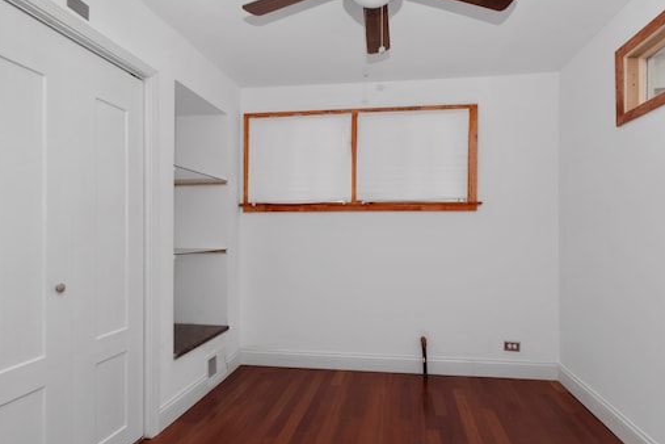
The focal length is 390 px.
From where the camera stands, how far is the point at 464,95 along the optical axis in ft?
11.1

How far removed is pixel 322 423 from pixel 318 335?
42.3 inches

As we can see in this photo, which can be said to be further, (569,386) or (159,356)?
(569,386)

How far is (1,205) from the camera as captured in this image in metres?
1.60

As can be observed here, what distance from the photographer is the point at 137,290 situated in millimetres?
2377

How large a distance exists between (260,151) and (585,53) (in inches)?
110

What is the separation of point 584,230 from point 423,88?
5.86ft

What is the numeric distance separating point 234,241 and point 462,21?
257cm

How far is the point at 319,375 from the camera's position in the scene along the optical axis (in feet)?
11.2

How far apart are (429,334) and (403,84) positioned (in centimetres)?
227

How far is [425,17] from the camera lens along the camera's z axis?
243 centimetres

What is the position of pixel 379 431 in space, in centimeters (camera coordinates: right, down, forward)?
(31, 134, 245)

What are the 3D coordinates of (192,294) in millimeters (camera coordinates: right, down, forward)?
(-1260, 660, 3557)

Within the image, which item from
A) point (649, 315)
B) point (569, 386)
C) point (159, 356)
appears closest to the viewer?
point (649, 315)

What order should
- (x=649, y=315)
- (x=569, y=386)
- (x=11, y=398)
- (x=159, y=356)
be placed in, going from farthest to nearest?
(x=569, y=386)
(x=159, y=356)
(x=649, y=315)
(x=11, y=398)

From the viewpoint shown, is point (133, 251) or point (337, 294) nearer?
point (133, 251)

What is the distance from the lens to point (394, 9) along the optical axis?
234 cm

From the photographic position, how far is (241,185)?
12.4 ft

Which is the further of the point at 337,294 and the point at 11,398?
the point at 337,294

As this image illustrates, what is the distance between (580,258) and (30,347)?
133 inches

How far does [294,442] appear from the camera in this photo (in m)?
2.35

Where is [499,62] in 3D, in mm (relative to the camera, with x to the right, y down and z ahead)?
(1359, -1294, 3067)

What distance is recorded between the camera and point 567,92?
3061 mm
